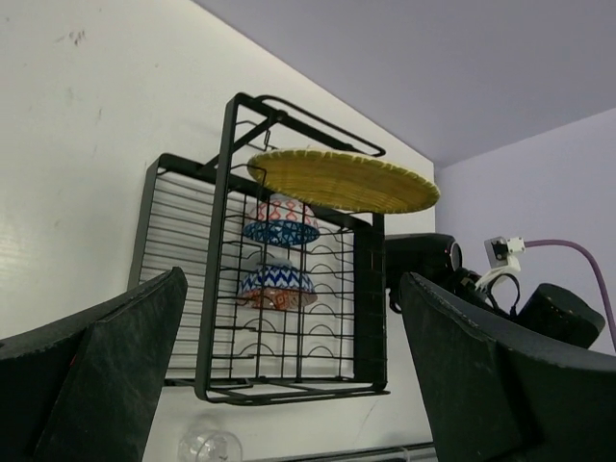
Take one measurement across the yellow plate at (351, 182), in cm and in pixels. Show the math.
True size ~ 16.7 cm
Opposite edges: (249, 165), (439, 196)
Size in the image = sqrt((439 - 249)**2 + (196 - 165)**2) = 193 px
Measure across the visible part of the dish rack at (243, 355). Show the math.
True size ~ 30.2 cm
Opposite edges: (133, 250), (383, 247)
Size in the image = sqrt((383 - 133)**2 + (250 - 247)**2) = 250 px
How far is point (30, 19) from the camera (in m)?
0.464
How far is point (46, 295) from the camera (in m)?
0.422
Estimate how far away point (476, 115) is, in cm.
85.3
